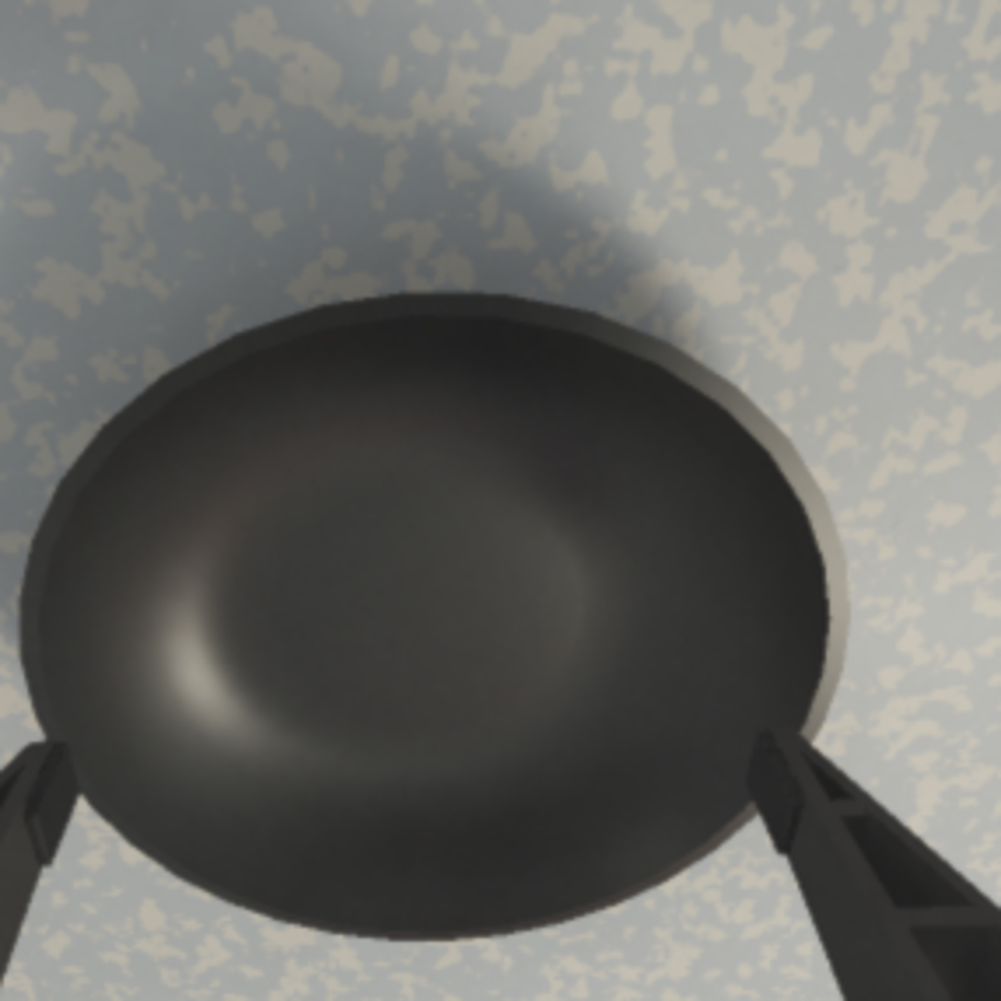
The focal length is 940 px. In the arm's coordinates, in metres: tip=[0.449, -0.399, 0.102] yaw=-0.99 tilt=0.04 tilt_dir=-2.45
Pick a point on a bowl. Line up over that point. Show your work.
Bowl: at (432, 614)
Spot straight below the gripper: (408, 621)
Error right in the image ≈ 0.004 m
Error up in the image ≈ 0.002 m
Image right, in the arm's axes = (cos(yaw), sin(yaw)) = (cos(-0.99), sin(-0.99)) = (0.549, -0.836)
Image up, in the arm's axes = (-sin(yaw), cos(yaw)) = (0.836, 0.549)
Move = error right * image right + error up * image up = 0.004 * (0.549, -0.836) + 0.002 * (0.836, 0.549) = (0.004, -0.002) m
New position = tip + move = (0.449, -0.399) + (0.004, -0.002) = (0.453, -0.401) m
Distance to move = sqrt(0.004^2 + (-0.002)^2) = 0.004 m
Lined up before moving (within 0.02 m)? 0.004 < 0.02, so yes
